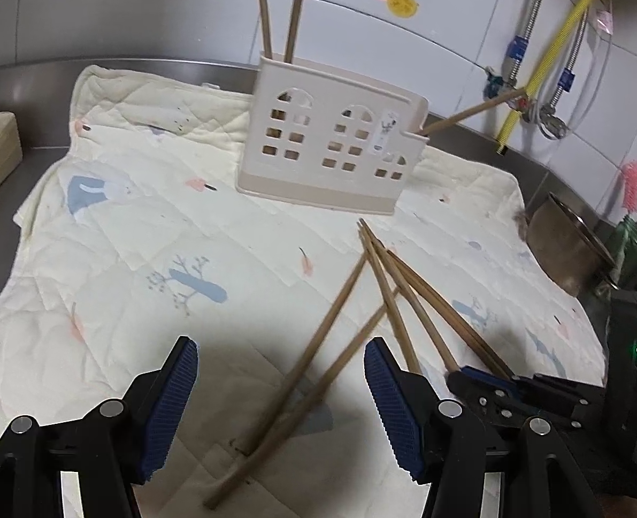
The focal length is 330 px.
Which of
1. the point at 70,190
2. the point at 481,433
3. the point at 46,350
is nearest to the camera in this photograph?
the point at 481,433

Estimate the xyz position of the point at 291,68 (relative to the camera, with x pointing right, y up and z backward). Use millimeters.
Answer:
(-19, 165, -252)

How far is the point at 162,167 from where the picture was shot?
315 millimetres

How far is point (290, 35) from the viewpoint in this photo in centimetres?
23.0

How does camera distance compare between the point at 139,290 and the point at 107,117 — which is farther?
the point at 107,117

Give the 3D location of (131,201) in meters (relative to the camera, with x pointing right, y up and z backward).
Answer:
(-0.170, 0.054, -0.264)

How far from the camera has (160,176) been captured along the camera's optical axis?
305mm

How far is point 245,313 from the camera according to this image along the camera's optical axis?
224 millimetres

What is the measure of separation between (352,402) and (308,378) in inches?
1.29

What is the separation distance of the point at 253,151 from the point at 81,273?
0.641 feet

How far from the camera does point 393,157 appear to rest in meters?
0.337

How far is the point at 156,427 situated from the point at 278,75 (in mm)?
278

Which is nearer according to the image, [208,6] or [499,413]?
[499,413]

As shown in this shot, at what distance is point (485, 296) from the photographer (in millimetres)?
332

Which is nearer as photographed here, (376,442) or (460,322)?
(376,442)

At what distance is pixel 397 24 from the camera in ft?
1.166

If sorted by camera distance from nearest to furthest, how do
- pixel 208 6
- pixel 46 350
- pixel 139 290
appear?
pixel 46 350 → pixel 139 290 → pixel 208 6

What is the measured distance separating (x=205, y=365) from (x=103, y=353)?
6.5 centimetres

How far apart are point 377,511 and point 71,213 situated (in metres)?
0.320

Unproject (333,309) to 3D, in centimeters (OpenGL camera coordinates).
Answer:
(1.2, -3.9, -25.3)

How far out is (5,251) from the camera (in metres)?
0.186

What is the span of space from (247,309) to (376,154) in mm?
208

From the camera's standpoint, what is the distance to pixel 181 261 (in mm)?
238
